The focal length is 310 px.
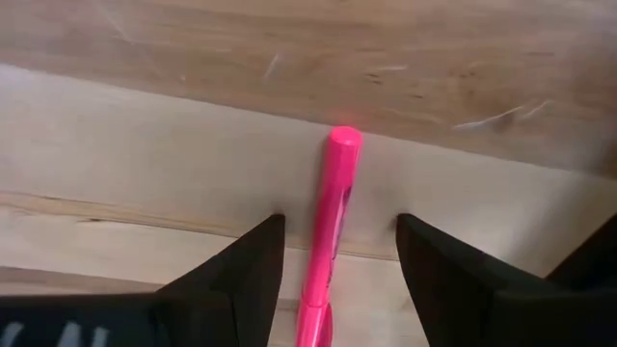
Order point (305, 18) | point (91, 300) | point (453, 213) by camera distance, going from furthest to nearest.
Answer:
point (453, 213)
point (305, 18)
point (91, 300)

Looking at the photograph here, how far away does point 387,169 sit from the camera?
0.298ft

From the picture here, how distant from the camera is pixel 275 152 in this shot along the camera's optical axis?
0.089m

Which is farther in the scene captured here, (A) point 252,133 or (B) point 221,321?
(A) point 252,133

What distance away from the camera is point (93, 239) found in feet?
0.372

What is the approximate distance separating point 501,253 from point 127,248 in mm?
141

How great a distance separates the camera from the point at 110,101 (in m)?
0.079

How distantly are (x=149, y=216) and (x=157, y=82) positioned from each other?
52 mm

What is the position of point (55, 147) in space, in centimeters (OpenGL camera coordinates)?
(-7.5, 0.7, -8.9)

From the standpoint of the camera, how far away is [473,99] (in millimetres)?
79

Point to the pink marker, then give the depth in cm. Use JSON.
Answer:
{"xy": [328, 242], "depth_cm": 10.6}

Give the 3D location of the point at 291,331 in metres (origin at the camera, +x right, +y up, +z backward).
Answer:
(-0.011, -0.077, -0.152)

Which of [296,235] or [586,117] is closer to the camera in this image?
[586,117]

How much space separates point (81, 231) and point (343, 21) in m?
0.114

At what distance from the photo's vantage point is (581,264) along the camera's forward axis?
4.50 inches

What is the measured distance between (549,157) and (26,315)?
0.114 meters

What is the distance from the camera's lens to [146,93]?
0.078 meters

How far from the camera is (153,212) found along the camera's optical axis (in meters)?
0.105
